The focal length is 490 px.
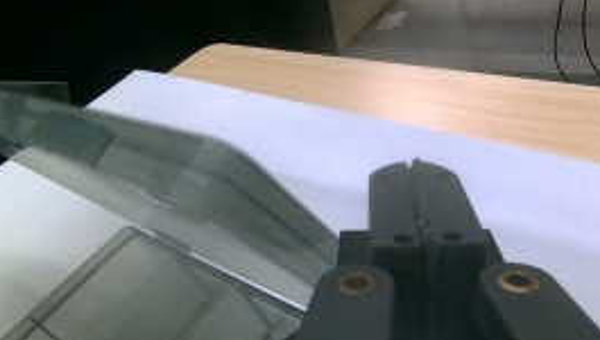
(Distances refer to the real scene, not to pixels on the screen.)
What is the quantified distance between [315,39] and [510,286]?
4.307ft

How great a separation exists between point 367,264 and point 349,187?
0.763ft

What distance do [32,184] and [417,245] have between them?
45.4 centimetres

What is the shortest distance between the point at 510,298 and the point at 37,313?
26.4 centimetres

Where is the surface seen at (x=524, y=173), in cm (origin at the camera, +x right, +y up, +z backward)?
(13.0, -0.2, -27.1)

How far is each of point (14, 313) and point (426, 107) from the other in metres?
0.319

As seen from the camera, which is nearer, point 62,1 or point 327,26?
point 62,1

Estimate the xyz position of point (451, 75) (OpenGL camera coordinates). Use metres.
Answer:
(0.130, 0.081, -0.409)

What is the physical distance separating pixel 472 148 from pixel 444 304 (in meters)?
0.238

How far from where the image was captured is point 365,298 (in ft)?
0.222

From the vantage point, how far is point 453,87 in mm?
397

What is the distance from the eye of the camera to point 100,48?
916mm

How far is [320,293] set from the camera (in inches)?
2.75

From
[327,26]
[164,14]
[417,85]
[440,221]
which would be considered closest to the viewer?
[440,221]

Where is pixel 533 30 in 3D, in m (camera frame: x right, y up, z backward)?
(0.767, 0.460, -1.535)

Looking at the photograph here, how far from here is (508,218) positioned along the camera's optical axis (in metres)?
0.251

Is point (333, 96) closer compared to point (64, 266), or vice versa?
point (64, 266)

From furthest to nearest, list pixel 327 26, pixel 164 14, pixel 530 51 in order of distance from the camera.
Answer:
pixel 530 51
pixel 327 26
pixel 164 14

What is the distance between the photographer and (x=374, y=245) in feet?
0.261

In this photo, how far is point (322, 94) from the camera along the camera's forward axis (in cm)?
45.4

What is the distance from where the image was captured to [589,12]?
4.916 feet

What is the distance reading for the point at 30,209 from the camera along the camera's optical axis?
0.427 meters

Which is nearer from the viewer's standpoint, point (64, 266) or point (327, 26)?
point (64, 266)
